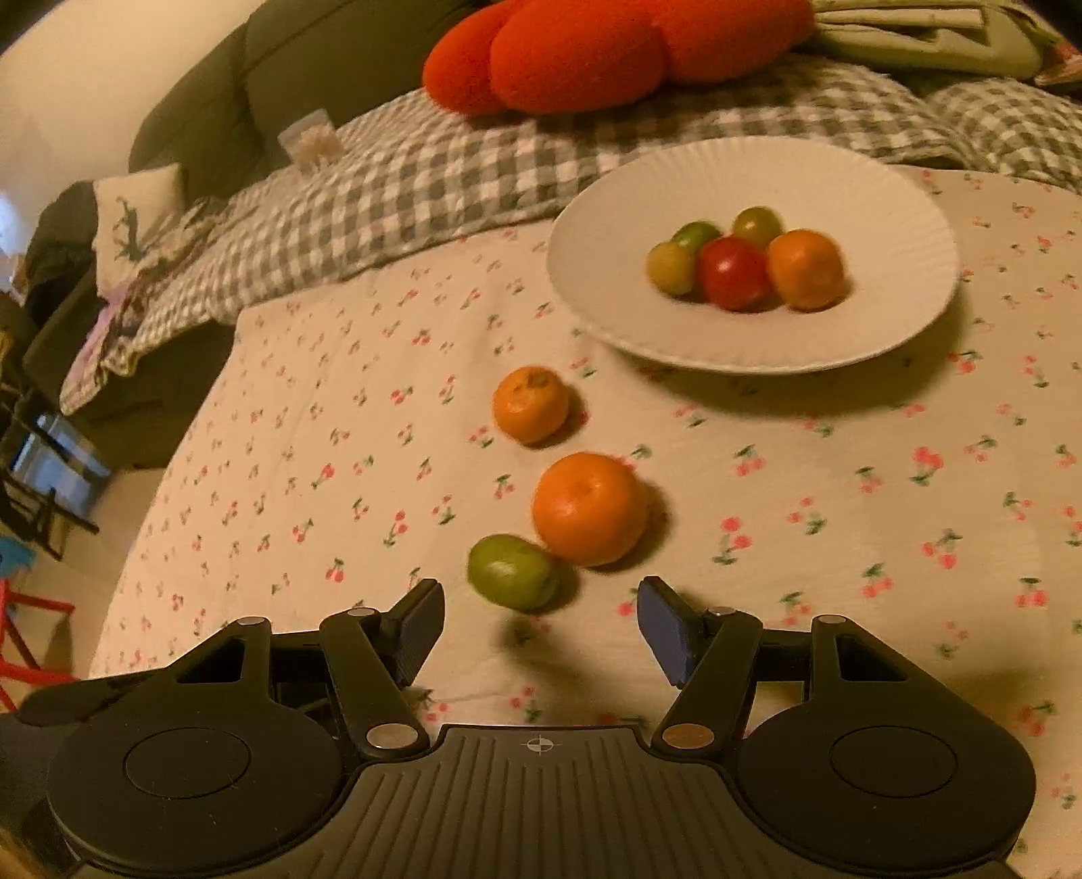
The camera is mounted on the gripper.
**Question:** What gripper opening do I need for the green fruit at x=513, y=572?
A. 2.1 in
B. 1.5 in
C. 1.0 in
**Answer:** C

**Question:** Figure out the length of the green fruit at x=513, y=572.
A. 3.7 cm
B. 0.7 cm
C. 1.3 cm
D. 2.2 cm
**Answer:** A

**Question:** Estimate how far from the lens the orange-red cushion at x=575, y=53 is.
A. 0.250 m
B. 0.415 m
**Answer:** A

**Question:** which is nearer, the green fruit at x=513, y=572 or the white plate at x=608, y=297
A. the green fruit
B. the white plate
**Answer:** A

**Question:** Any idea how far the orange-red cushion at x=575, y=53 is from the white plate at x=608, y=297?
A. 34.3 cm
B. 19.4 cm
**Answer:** B

